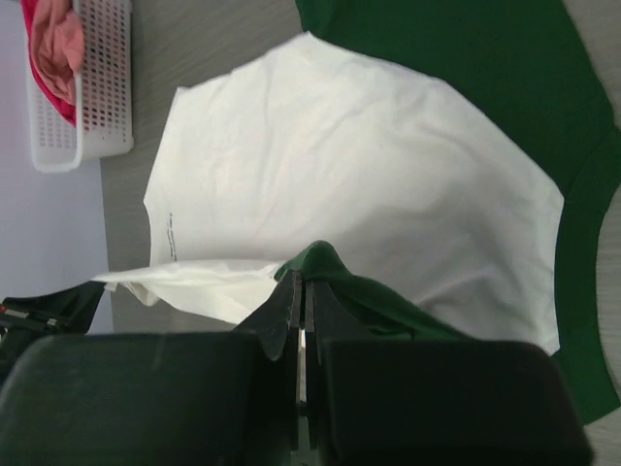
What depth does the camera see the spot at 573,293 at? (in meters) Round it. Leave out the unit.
0.28
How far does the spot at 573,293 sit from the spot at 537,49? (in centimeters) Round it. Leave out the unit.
18
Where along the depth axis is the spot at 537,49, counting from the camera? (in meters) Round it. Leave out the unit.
0.28
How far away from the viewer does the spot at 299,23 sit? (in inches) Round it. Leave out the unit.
17
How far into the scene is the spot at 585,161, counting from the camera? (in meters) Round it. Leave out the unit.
0.27
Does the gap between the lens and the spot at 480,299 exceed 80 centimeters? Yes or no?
no
